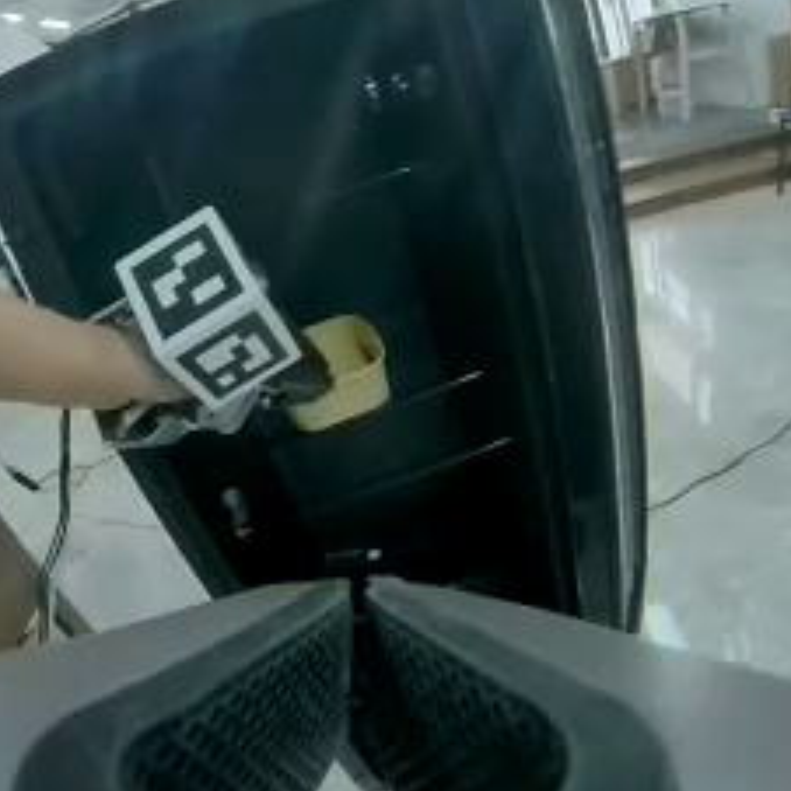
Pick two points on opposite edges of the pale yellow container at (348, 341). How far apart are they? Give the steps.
Real span ≈ 10.2 cm
Edge pixels: (337, 316), (337, 421)
Apparent span = 421 - 316 = 105 px
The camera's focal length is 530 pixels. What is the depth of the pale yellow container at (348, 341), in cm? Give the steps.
Depth = focal length · real span / apparent span = 530 · 10.2 / 105 = 51.5 cm
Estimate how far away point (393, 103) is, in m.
0.411
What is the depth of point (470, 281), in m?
0.446
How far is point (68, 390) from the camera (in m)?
0.277
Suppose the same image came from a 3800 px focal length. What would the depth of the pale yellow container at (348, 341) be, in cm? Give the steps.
Depth = focal length · real span / apparent span = 3800 · 10.2 / 105 = 369.1 cm
